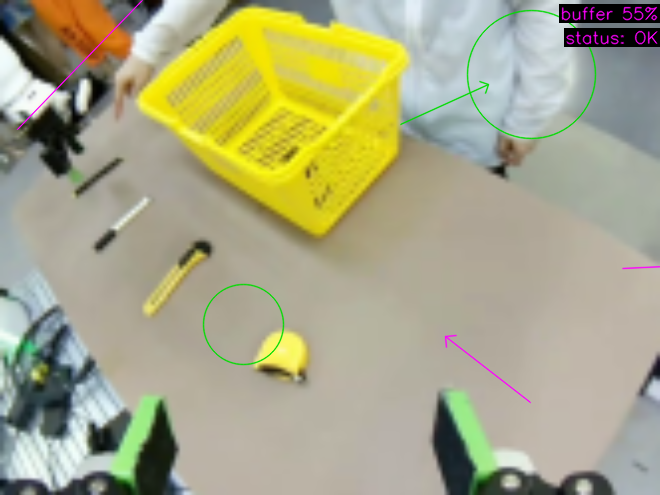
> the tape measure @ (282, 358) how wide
~2.4 inches.
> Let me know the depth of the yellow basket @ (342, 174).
~24.3 inches.
